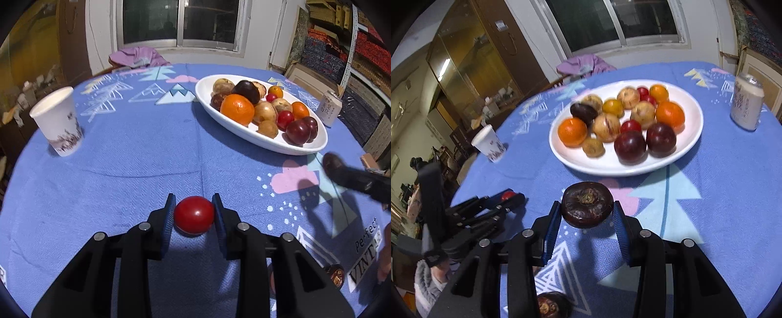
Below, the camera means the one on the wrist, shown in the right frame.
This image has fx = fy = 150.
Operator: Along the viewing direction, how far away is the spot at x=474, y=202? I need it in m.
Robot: 0.182
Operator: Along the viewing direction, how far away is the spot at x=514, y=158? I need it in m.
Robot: 0.327
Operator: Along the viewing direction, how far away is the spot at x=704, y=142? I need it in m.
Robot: 0.171
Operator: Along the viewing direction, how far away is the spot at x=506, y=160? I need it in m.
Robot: 0.335
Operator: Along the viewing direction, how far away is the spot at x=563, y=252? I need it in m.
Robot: 0.152
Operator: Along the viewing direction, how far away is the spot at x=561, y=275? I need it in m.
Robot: 0.133
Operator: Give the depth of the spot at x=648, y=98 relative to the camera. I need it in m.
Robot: 0.235
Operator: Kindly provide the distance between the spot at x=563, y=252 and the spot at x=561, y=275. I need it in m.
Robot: 0.029
